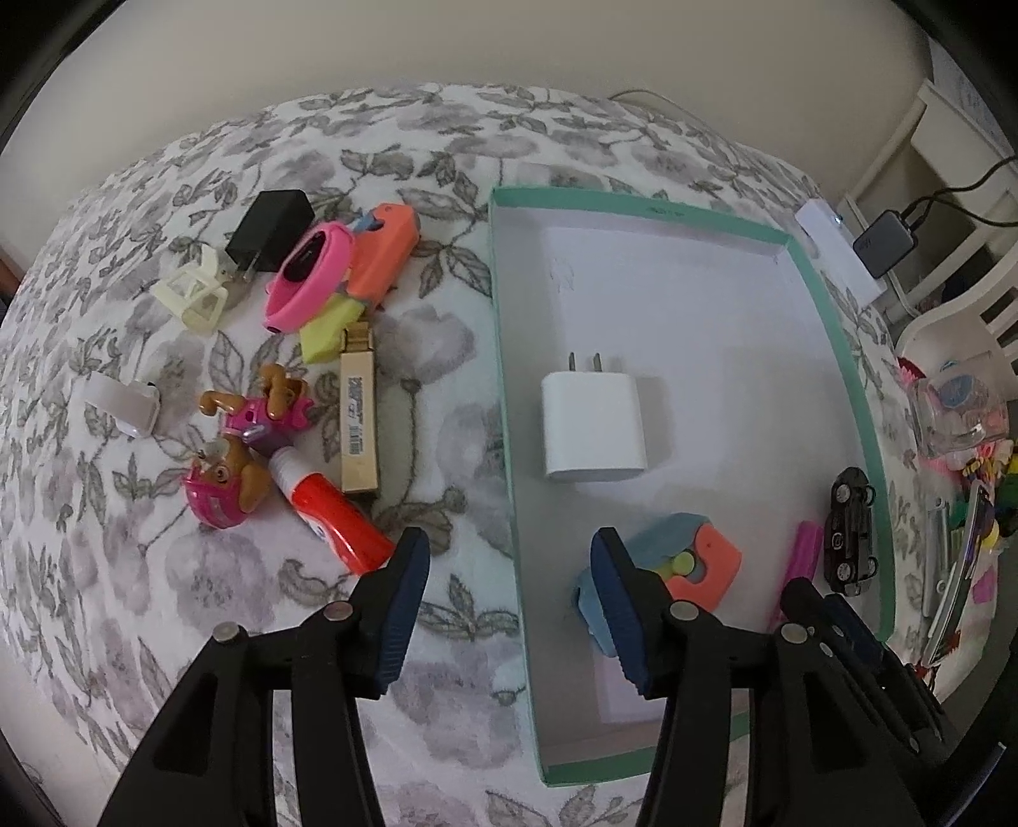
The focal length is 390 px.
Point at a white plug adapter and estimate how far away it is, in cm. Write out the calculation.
Location: (592, 411)
Opposite edges: (543, 420), (640, 415)
Apparent size = √((640 − 543)² + (420 − 415)²) = 97 px
Real size ≈ 4.0 cm
Distance = focal length × real size / apparent size = 390 × 4.0 / 97 = 16.1 cm
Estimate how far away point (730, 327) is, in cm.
20.5
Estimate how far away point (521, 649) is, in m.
0.151
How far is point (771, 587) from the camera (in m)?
0.161
